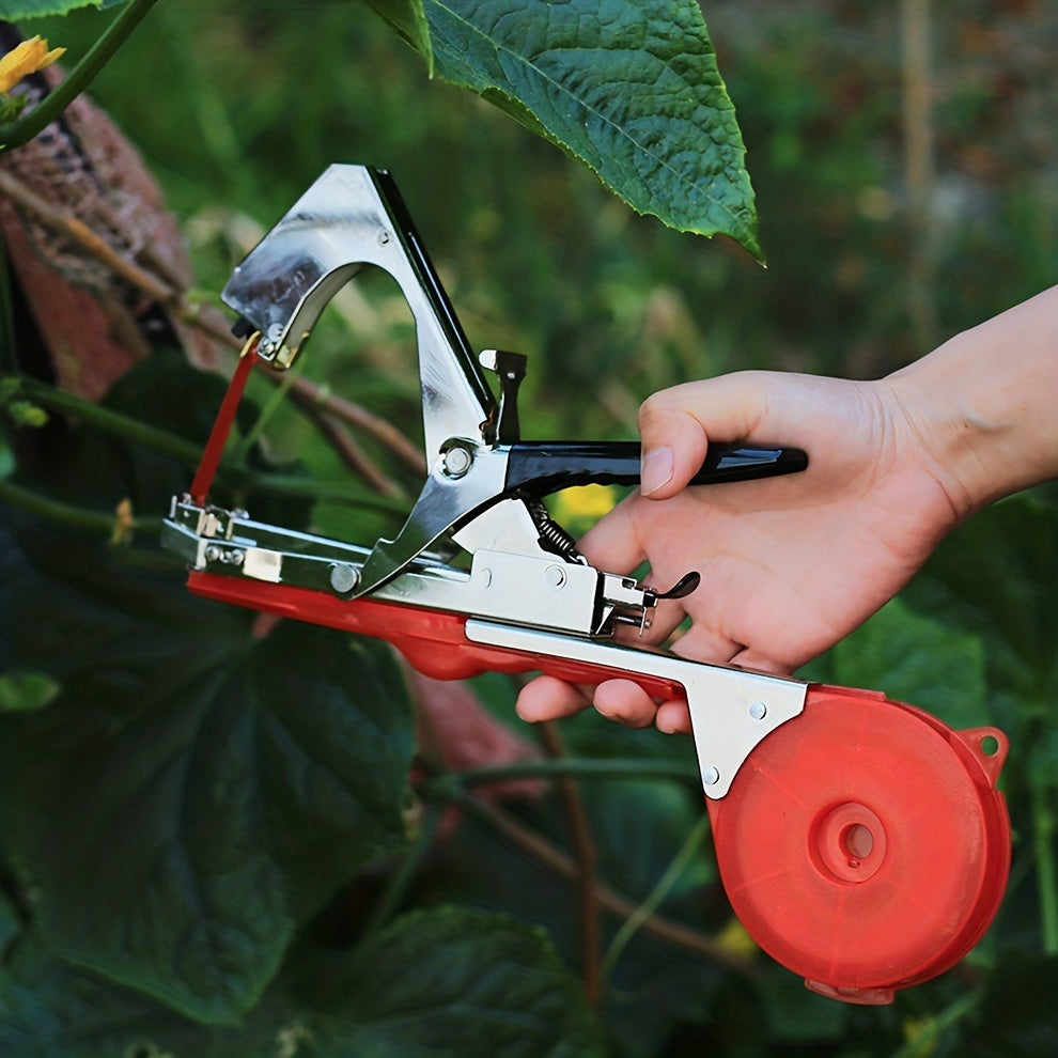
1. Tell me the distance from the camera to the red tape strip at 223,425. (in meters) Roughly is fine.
0.71 m
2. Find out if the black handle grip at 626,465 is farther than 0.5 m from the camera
yes
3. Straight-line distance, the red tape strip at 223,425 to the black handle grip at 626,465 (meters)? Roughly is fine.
0.15 m
